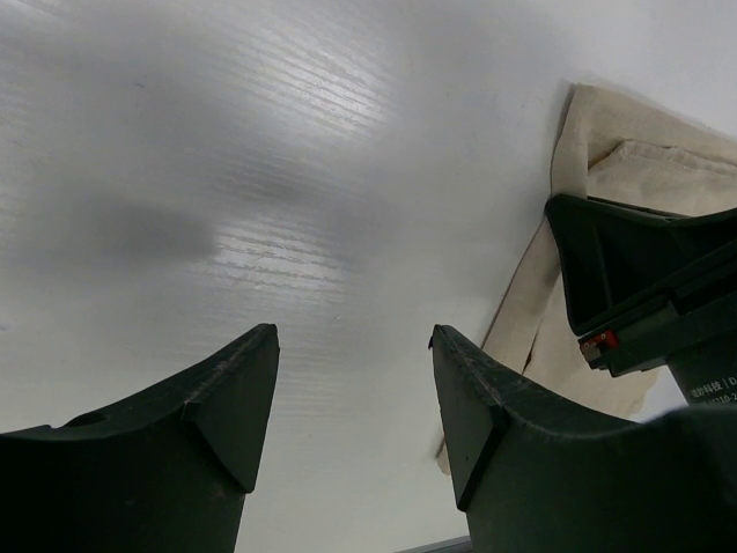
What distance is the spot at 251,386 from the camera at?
approximately 11.7 cm
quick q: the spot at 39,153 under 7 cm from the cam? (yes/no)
no
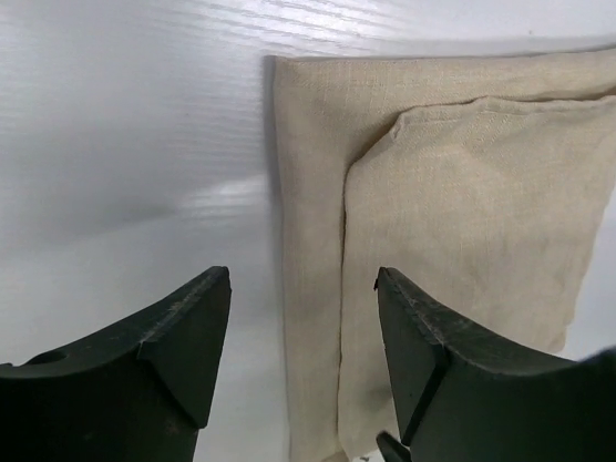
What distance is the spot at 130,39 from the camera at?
approximately 14.1 cm
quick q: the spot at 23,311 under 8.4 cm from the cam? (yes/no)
no
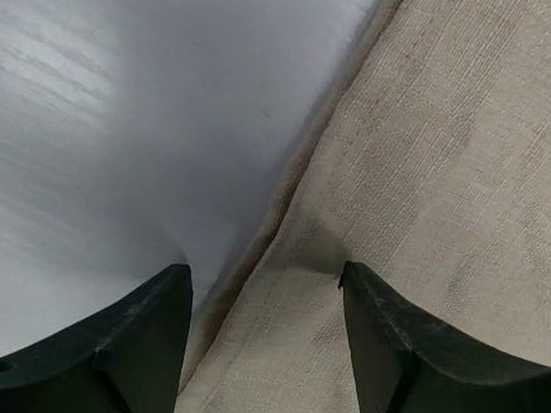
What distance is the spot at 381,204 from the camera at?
approximately 14.5 cm
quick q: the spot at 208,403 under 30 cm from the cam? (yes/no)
yes
